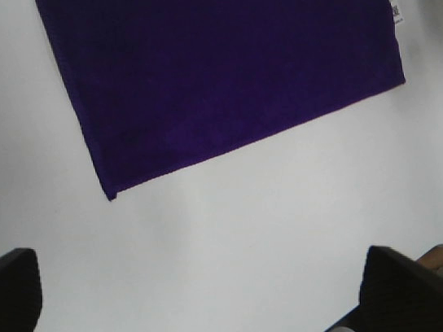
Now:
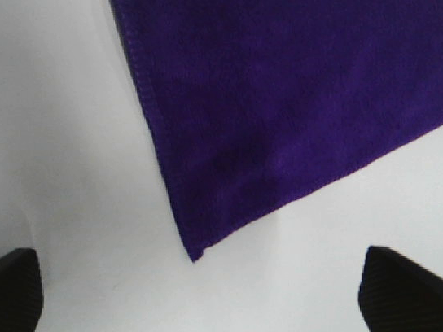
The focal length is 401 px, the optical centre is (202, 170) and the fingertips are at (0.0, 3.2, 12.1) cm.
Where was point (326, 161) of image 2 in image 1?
[205, 142]
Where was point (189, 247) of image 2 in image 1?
[106, 191]
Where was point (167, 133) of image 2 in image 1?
[88, 117]
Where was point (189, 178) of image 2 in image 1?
[104, 146]
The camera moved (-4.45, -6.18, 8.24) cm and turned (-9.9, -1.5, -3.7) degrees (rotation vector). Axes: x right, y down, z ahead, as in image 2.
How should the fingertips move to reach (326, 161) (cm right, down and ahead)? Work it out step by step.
Match in image 1: (205, 142)
Lens distortion: small
With the camera's turn undone = (205, 142) rotated by (9.9, 1.5, 3.7) degrees = (220, 71)
Shift in x = 220 - 326 = -106 px
Pixels from centre = 220 - 202 = 18 px
Depth = (focal length · move right - pixels from centre · move ahead) / shift = (401 · (-4.45) - 18 · 8.24) / (-106) = (-1784.45 - 148.32) / (-106) = -1932.77 / (-106) = 18.2 cm
Right of the camera = (x - centre x) · depth / focal length = (326 - 202) · 18.2 / 401 = 5.6 cm
Down from the camera = (y - centre y) · depth / focal length = (161 - 170) · 18.2 / 401 = -0.4 cm
Offset = (right, down, depth) - fingertips = (5.6, -0.4, 18.2) - (0.0, 3.2, 12.1) = (5.6, -3.6, 6.1) cm
Between the fingers? no
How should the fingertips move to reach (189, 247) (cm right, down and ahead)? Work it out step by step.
Match in image 1: (106, 191)
Lens distortion: small
With the camera's turn undone = (106, 191) rotated by (9.9, 1.5, 3.7) degrees = (117, 116)
Shift in y = 116 - 247 = -131 px
Pixels from centre = 116 - 170 = -54 px
Depth = (focal length · move down - pixels from centre · move ahead) / shift = (401 · (-6.18) - (-54) · 8.24) / (-131) = (-2478.18 - (-444.96)) / (-131) = -2033.22 / (-131) = 15.5 cm
Right of the camera = (x - centre x) · depth / focal length = (189 - 202) · 15.5 / 401 = -0.5 cm
Down from the camera = (y - centre y) · depth / focal length = (247 - 170) · 15.5 / 401 = 3.0 cm
Offset = (right, down, depth) - fingertips = (-0.5, 3.0, 15.5) - (0.0, 3.2, 12.1) = (-0.5, -0.2, 3.4) cm
Between the fingers? no
